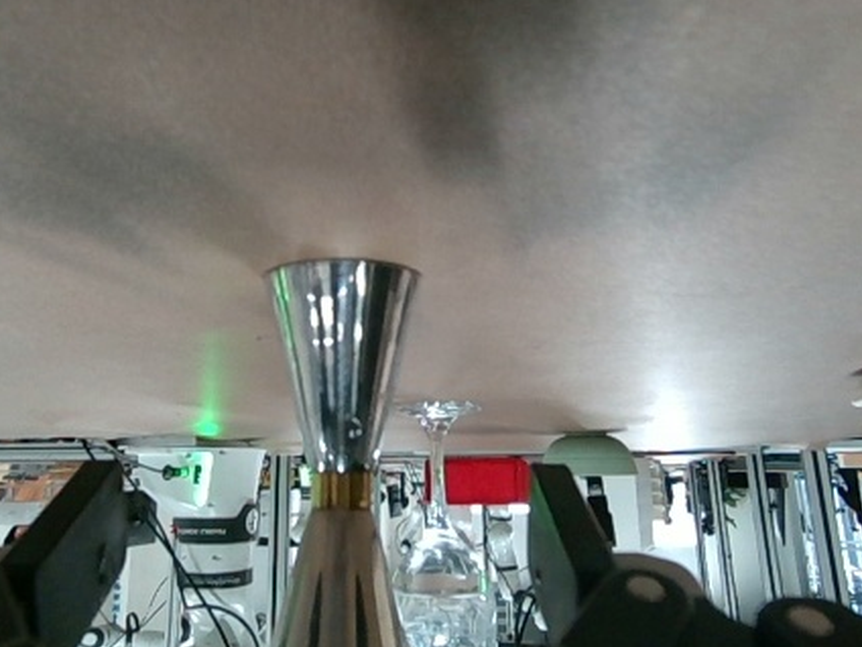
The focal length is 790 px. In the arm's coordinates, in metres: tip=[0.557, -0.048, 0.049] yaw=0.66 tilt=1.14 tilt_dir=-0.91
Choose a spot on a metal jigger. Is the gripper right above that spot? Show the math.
Metal jigger: at (338, 436)
Where the gripper would land: (323, 264)
Gap right in the picture ≈ 0.002 m
Gap up in the picture ≈ -0.020 m
Picture right, in the arm's axes = (cos(yaw), sin(yaw)) = (cos(0.66), sin(0.66)) = (0.790, 0.613)
Picture up, in the arm's axes = (-sin(yaw), cos(yaw)) = (-0.613, 0.790)
Move = gap right × picture right + gap up × picture up = 0.002 × (0.790, 0.613) + (-0.020) × (-0.613, 0.790) = (0.014, -0.015) m
New position = tip + move = (0.557, -0.048) + (0.014, -0.015) = (0.571, -0.063) m
Distance to move = √(0.014² + (-0.015)²) = 0.021 m
Lined up (within 0.02 m)? 0.021 ≥ 0.02, so no
